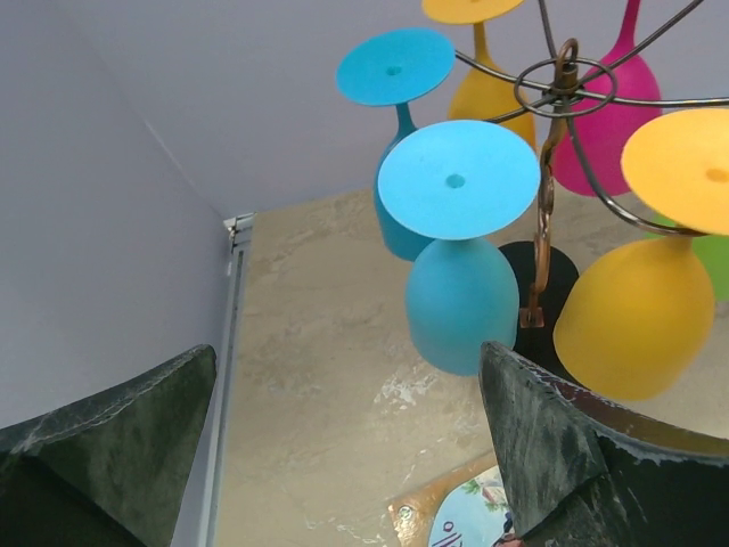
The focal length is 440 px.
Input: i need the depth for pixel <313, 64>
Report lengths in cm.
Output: roughly 56.9 cm
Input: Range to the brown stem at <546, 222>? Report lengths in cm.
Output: roughly 36.8 cm
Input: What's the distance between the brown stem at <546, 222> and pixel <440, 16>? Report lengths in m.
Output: roughly 0.179 m
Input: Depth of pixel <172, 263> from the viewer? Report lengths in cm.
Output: roughly 59.7 cm
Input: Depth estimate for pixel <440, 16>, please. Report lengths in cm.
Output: roughly 29.6 cm
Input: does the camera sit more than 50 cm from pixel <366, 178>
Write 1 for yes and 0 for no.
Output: 1
